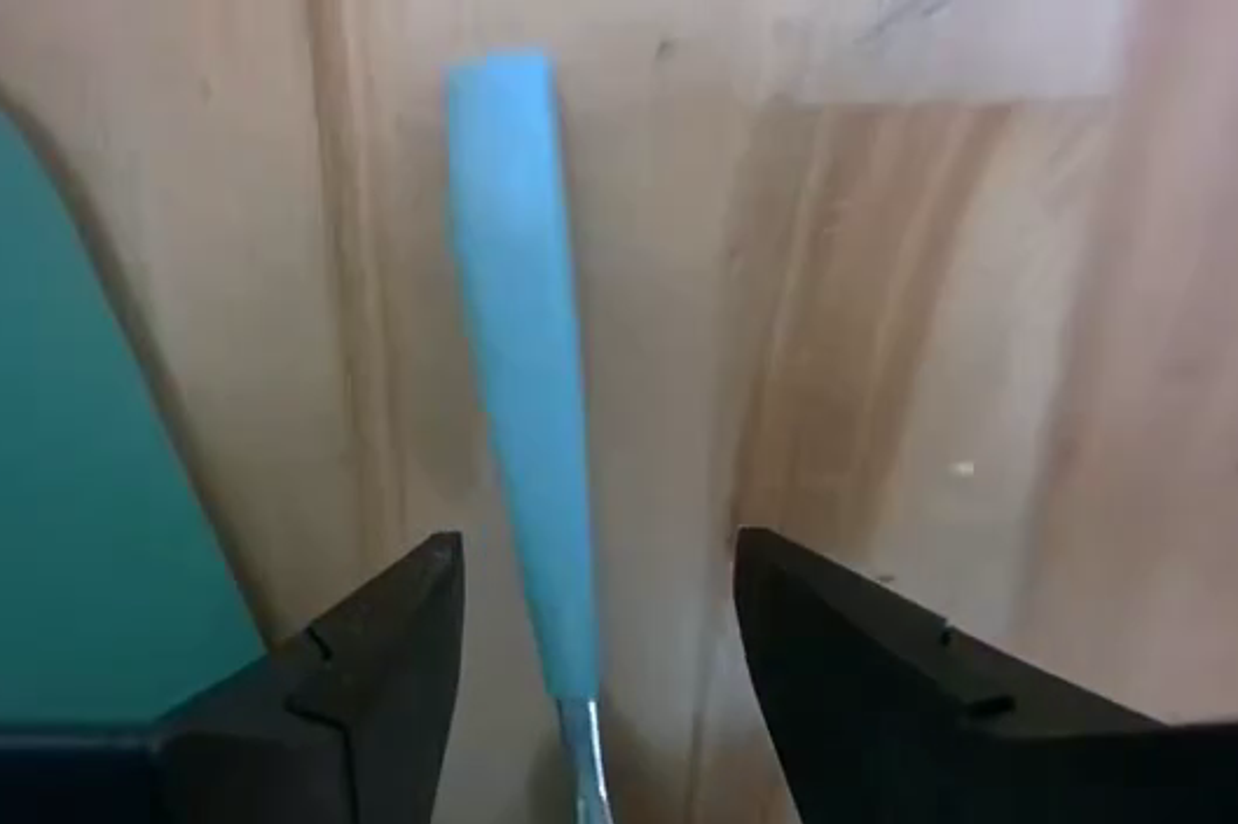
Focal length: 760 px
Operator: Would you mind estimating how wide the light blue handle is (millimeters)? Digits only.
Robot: 13
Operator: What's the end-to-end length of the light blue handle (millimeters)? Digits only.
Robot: 90
